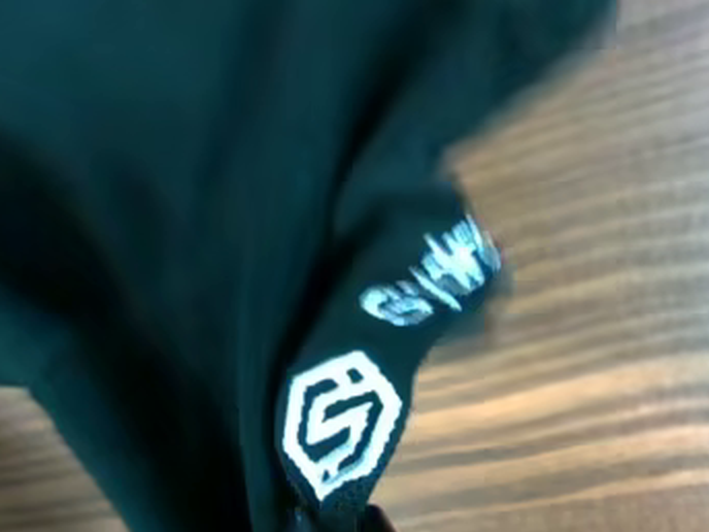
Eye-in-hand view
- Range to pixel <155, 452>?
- 261 mm.
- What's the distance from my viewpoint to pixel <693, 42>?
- 181 mm.
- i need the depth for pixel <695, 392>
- 209 mm.
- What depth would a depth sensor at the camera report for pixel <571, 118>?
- 194 mm.
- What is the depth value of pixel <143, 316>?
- 243 mm.
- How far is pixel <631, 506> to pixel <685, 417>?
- 38 mm.
